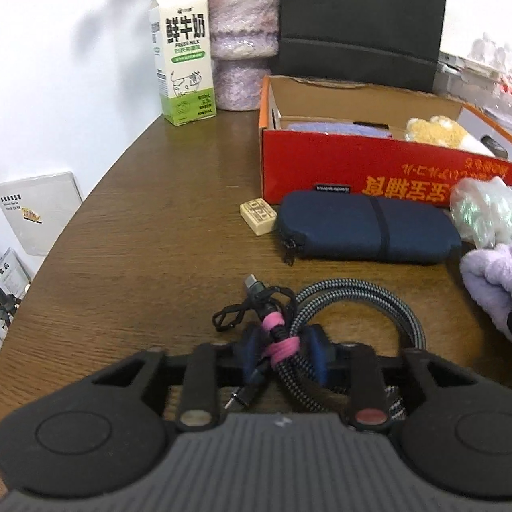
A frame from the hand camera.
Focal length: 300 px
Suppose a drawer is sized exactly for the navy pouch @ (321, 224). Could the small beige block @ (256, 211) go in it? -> yes
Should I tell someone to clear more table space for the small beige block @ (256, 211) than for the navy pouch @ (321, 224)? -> no
